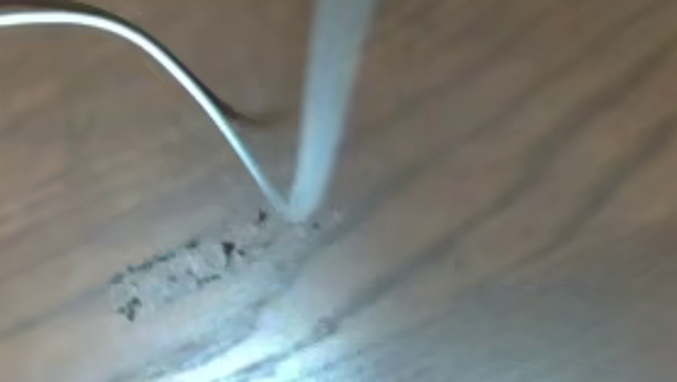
From the viewpoint of this photo, the spot at pixel [416, 20] is 0.242 meters away.
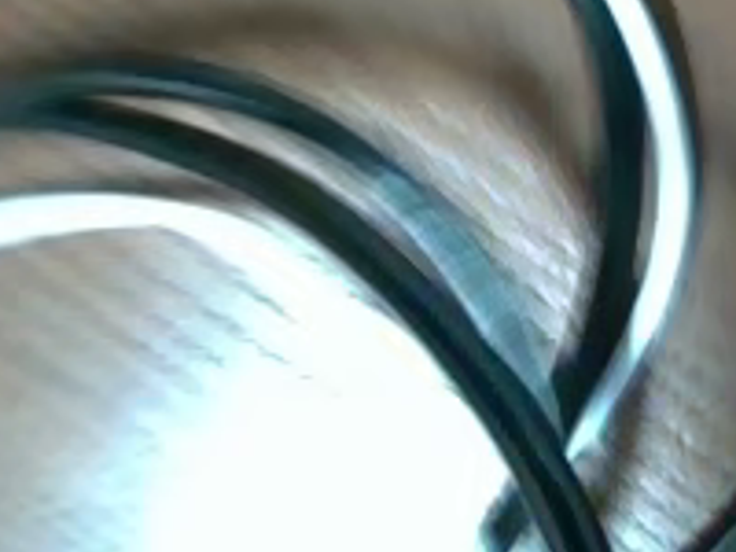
From the viewpoint of this photo, the spot at pixel [402, 16] is 0.137 meters away.
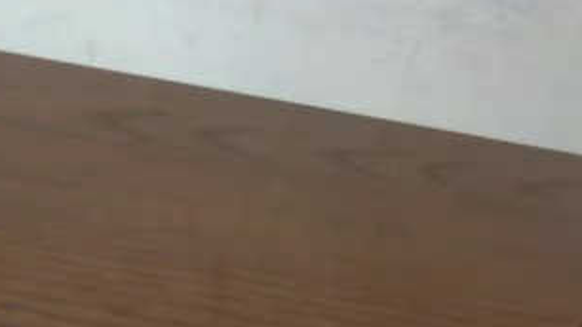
From the viewpoint of this photo, the spot at pixel [375, 10] is 0.577 meters away.
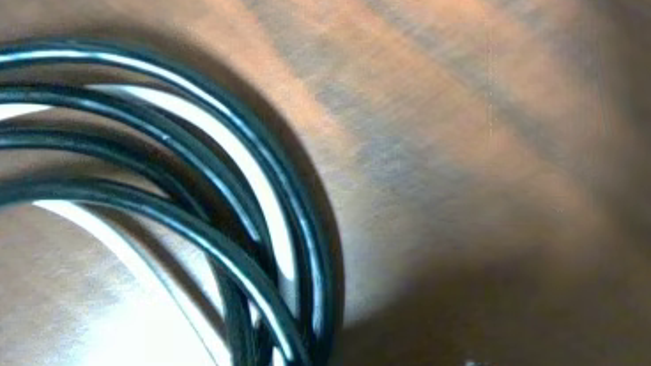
From the viewpoint of this photo, the spot at pixel [236, 326] is 0.098 meters away.
